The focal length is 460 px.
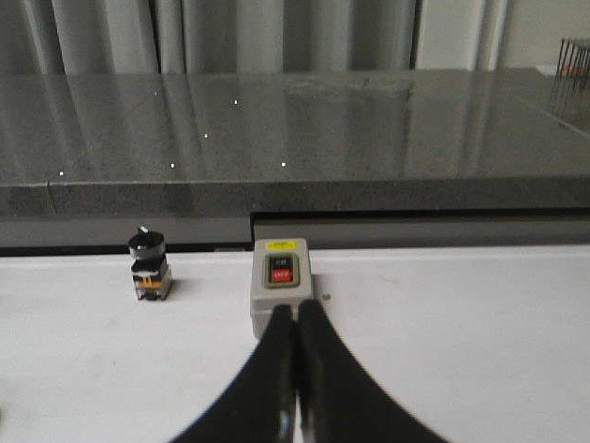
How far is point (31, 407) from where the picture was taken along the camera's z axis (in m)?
0.369

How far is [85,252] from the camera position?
57.7 cm

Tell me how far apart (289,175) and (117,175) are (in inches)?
7.90

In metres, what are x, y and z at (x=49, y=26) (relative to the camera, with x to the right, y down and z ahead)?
(-0.545, -0.432, 1.020)

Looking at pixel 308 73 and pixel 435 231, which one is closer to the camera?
pixel 435 231

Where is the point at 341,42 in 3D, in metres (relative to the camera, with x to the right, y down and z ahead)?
(0.107, -0.414, 1.064)

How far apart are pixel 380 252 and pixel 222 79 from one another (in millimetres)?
620

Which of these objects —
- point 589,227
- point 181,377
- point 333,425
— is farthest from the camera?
point 589,227

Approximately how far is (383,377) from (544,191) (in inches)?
11.93

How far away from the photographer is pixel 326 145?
63.7cm

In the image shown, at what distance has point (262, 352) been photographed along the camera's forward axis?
88 millimetres

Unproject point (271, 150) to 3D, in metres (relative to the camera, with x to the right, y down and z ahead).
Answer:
(-0.032, -0.096, 0.618)

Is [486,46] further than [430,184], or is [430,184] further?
[486,46]

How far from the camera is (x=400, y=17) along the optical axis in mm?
1039

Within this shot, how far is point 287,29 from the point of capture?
1047mm

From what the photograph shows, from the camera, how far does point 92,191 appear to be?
52.3cm

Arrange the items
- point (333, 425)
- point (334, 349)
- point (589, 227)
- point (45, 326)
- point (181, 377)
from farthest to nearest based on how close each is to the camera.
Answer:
point (589, 227) > point (45, 326) > point (181, 377) > point (334, 349) > point (333, 425)

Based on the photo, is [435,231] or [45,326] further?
[435,231]

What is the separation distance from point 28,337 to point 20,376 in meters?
0.051

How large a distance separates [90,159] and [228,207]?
0.196 meters

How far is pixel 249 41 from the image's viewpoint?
107.4cm

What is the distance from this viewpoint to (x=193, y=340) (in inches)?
17.12

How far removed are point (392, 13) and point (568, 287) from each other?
0.766m
